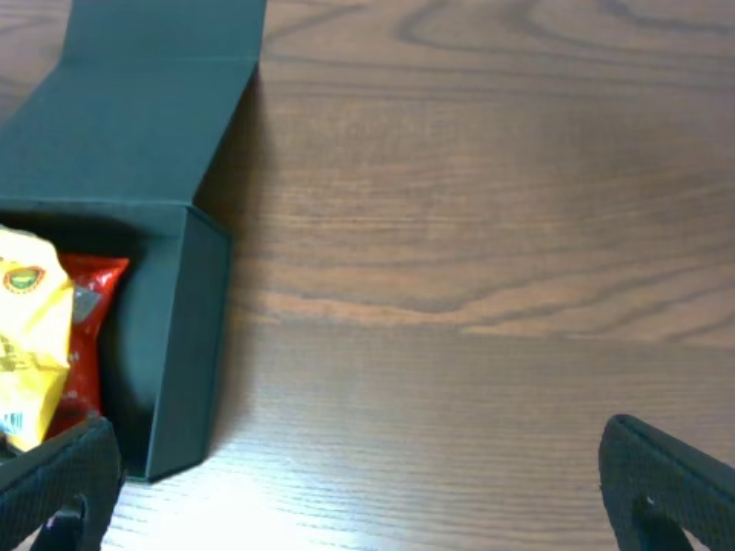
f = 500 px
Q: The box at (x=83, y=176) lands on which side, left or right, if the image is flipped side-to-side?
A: right
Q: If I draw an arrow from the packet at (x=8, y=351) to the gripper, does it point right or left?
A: right
